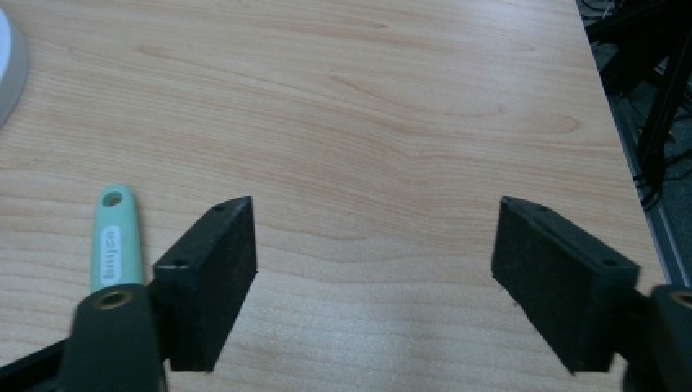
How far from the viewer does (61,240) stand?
0.470 ft

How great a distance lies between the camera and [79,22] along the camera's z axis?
216 mm

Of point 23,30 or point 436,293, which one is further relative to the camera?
point 23,30

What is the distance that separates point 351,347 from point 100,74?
0.195 meters

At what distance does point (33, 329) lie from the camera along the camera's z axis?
12.5cm

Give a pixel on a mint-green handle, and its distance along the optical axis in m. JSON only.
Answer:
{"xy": [111, 240], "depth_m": 0.136}

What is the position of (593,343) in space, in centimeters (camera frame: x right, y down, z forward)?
(4.8, 2.9, 6.9)

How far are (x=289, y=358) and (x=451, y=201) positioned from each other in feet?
0.315

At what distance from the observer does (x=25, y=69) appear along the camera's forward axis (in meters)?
0.189

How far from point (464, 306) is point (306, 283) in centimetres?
6.3

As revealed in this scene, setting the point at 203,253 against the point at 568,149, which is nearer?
the point at 203,253

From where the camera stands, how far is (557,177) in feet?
0.573

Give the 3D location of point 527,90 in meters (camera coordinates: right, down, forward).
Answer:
(0.107, -0.061, 0.207)

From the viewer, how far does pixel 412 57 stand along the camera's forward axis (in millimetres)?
217

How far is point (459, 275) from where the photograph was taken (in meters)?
0.145

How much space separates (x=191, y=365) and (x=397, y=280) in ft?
0.294

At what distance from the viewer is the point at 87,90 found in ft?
0.614

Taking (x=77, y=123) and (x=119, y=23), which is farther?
(x=119, y=23)
